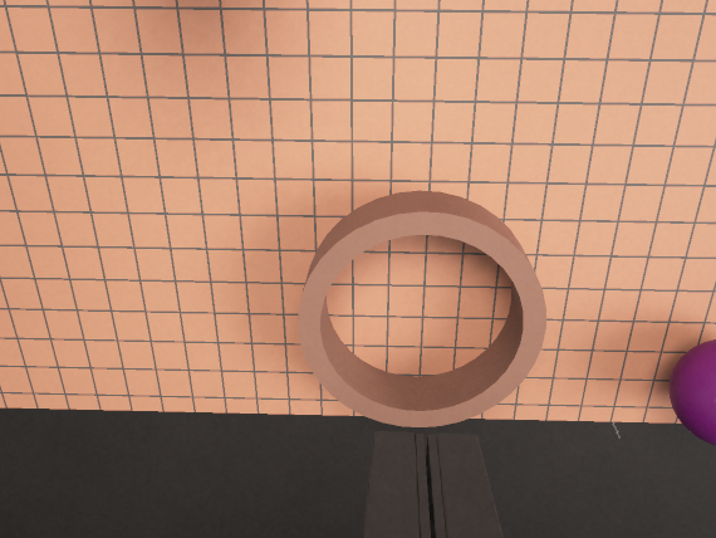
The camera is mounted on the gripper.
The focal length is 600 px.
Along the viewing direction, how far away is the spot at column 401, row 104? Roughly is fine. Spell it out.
Two hundred twelve millimetres.
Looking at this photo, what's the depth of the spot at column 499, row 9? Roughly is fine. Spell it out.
One hundred ninety-eight millimetres.
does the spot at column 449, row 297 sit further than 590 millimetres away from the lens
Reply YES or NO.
NO.
